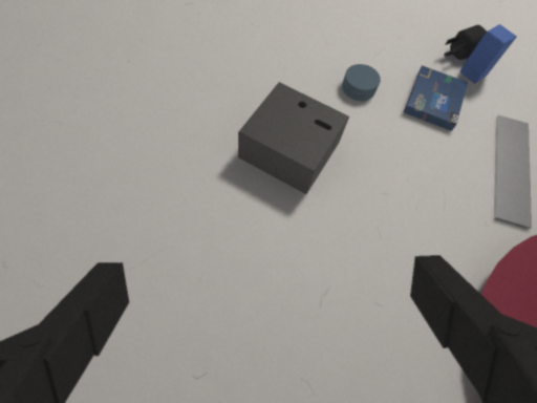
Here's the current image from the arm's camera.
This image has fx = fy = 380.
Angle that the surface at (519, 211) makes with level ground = 0 deg
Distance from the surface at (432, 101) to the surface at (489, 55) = 73 millimetres
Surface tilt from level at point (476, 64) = 90 deg
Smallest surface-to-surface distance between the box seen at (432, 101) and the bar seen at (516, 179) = 38 millimetres
